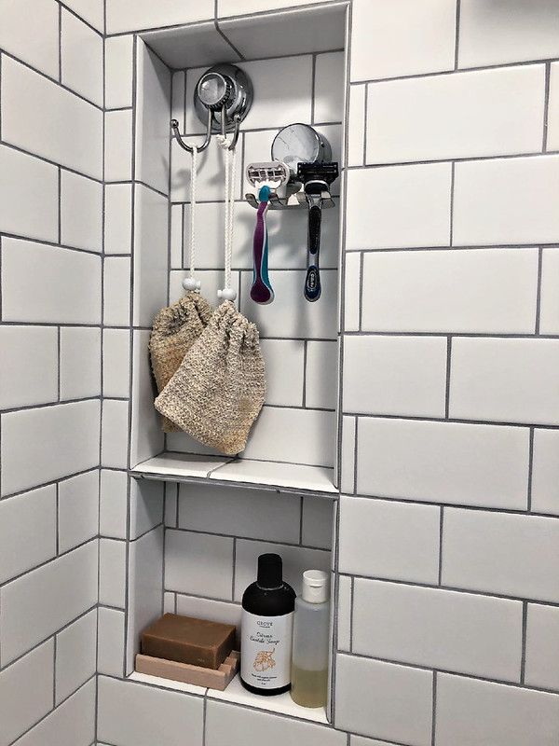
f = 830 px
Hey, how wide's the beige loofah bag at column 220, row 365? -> Just about 8.0 cm.
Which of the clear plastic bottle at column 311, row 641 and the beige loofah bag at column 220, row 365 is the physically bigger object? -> The beige loofah bag is larger.
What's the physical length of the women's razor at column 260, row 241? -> I make the women's razor at column 260, row 241 about 13.6 cm.
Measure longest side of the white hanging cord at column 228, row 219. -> close to 16.1 cm
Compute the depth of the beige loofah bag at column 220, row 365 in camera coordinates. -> It's about 82.0 cm away.
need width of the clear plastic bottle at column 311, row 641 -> The clear plastic bottle at column 311, row 641: about 3.4 cm.
